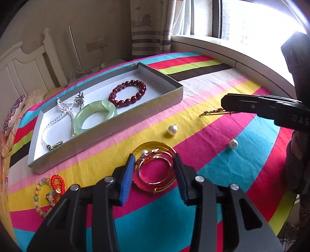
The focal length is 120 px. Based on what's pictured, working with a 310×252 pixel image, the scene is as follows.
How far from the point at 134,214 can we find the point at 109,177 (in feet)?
0.18

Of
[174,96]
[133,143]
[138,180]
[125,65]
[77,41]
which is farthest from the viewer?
[77,41]

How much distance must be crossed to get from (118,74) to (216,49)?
15.32 inches

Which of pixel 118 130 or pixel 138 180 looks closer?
pixel 138 180

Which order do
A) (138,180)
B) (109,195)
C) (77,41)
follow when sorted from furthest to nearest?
(77,41) > (138,180) > (109,195)

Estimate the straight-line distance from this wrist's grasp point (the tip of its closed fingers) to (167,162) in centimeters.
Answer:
1.6

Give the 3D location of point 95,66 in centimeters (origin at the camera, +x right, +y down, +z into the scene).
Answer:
(-50.7, -53.2, 85.0)

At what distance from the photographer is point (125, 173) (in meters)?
0.08

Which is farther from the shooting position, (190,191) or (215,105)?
(215,105)

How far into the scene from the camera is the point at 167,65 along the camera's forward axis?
12.77 inches

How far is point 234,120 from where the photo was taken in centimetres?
16.5

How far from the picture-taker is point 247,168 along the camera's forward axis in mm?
111

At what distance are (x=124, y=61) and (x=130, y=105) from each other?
2.672 feet

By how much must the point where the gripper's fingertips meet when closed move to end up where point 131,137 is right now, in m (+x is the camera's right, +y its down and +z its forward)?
(-0.030, -0.021, 0.028)

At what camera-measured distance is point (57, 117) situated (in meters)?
0.19

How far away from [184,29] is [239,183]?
792 millimetres

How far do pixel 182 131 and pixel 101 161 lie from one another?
0.11 metres

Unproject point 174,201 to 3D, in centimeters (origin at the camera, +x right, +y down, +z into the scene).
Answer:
(2.0, 7.4, 10.2)

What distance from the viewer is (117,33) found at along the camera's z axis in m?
0.75

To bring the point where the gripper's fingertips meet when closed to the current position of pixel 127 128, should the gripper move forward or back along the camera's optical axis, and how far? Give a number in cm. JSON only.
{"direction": "forward", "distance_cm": 3.8}

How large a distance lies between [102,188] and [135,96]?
0.545ft

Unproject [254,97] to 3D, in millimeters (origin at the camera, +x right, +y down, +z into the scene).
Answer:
(105, -31, 89)

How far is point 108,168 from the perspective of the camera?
0.428ft

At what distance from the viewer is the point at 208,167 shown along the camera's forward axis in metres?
0.12

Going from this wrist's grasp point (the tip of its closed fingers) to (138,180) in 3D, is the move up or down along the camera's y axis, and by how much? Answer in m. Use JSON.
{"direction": "down", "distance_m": 0.022}

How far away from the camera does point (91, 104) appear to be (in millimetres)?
184

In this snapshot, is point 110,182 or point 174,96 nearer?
point 110,182
